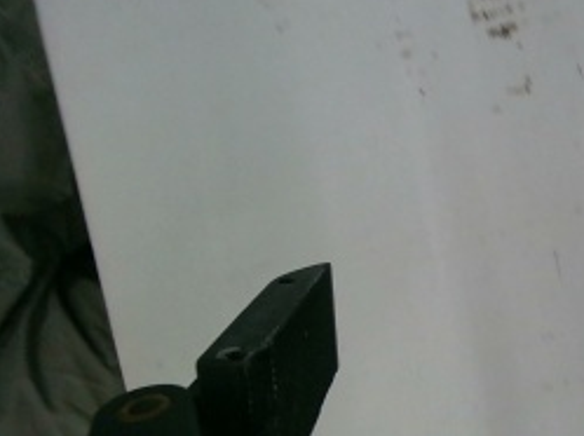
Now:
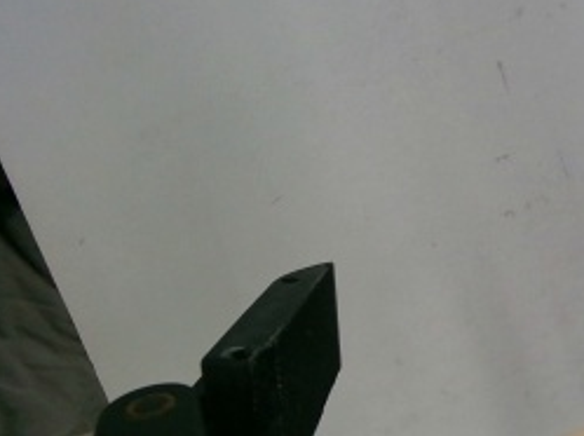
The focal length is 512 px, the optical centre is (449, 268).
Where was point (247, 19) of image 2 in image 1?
[339, 189]
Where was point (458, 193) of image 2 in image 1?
[503, 363]
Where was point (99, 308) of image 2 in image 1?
hidden
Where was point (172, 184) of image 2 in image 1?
hidden
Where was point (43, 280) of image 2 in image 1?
[96, 358]
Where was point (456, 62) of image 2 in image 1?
[517, 247]
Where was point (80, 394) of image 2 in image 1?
out of view
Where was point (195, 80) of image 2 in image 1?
[285, 235]
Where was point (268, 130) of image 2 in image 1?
[342, 286]
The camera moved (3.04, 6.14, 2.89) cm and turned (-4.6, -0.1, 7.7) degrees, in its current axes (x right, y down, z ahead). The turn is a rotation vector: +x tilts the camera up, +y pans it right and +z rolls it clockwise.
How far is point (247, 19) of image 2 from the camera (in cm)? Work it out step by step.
In image 1: (339, 189)
Lens distortion: small
Corrected for the turn = (339, 189) rotated by (4.6, 0.1, -7.7) degrees = (326, 162)
Shift in y = 162 − 19 = 143 px
Pixels from centre = 162 − 268 = -106 px
Depth = (focal length × move down − pixels from centre × move ahead) / shift = (512 × 6.14 − (-106) × 2.89) / 143 = (3143.68 − (-306.34)) / 143 = 3450.02 / 143 = 24.1 cm
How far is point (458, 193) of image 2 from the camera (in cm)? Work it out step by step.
In image 1: (503, 363)
Lens distortion: small
Corrected for the turn = (503, 363) rotated by (4.6, 0.1, -7.7) degrees = (513, 313)
Shift in y = 313 − 193 = 120 px
Pixels from centre = 313 − 268 = 45 px
Depth = (focal length × move down − pixels from centre × move ahead) / shift = (512 × 6.14 − 45 × 2.89) / 120 = (3143.68 − 130.05) / 120 = 3013.63 / 120 = 25.1 cm
